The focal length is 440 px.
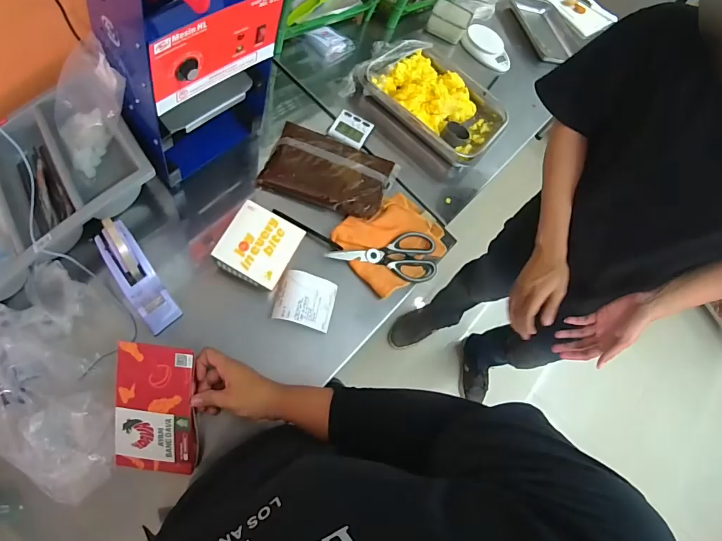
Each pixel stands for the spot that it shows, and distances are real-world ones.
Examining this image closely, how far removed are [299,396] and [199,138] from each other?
422mm

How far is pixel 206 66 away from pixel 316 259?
351 millimetres

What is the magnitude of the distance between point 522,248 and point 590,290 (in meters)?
0.287

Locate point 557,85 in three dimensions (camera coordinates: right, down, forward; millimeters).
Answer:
(336, -319, 650)

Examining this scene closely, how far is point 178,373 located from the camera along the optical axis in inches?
21.44

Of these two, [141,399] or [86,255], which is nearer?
[141,399]

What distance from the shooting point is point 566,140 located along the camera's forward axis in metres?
0.702

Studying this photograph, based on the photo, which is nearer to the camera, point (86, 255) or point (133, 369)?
point (133, 369)

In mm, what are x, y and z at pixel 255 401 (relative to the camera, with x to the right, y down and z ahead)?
(-140, 172, 544)

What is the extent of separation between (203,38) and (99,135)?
1.072 ft

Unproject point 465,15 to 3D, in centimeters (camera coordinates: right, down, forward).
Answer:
(26.4, -67.1, 98.4)

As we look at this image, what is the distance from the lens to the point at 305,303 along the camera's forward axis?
657 millimetres

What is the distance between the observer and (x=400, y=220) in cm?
76.4

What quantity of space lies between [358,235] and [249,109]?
0.942ft

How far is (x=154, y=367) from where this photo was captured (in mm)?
533

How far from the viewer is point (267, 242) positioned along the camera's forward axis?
646 millimetres

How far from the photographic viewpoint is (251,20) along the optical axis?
47.5cm

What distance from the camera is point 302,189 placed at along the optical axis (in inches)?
28.72

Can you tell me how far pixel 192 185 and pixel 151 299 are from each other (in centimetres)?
25.6

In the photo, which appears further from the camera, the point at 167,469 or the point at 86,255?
the point at 86,255

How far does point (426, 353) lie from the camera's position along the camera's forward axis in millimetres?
1586
